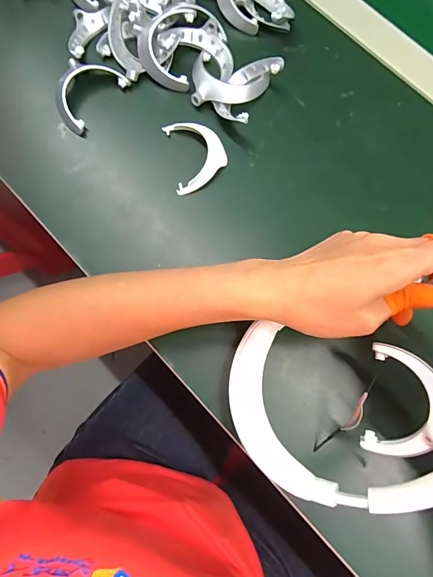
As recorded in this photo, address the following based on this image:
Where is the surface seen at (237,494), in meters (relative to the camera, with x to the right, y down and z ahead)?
(0.028, 0.272, 0.502)

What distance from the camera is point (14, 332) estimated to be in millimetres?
263

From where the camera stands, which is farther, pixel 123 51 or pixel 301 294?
pixel 123 51

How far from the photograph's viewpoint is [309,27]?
0.383m

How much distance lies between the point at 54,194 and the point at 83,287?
41.3 cm

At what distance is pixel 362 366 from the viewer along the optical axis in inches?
12.28

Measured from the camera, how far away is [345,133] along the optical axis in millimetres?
358

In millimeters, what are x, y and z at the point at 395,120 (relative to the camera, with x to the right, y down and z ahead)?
(170, -160, 361)

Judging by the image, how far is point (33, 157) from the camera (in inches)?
21.63

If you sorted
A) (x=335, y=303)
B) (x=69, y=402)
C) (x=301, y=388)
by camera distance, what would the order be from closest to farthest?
(x=335, y=303), (x=301, y=388), (x=69, y=402)

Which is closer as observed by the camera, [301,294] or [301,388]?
[301,294]

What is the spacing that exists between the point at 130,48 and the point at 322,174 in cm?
22.7

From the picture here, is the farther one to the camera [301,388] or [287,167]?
[287,167]

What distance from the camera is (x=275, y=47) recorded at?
378mm

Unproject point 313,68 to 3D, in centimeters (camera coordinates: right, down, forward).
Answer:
(9.5, -21.6, 37.2)

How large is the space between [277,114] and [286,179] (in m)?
0.066

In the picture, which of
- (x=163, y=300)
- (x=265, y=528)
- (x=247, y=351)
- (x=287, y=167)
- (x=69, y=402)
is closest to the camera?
(x=163, y=300)

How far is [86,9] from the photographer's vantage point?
385mm

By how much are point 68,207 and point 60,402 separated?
64.1 cm

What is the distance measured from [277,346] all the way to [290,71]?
0.870ft

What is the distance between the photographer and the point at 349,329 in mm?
231

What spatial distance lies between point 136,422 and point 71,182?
0.394 m

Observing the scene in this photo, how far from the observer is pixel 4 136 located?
1.638ft
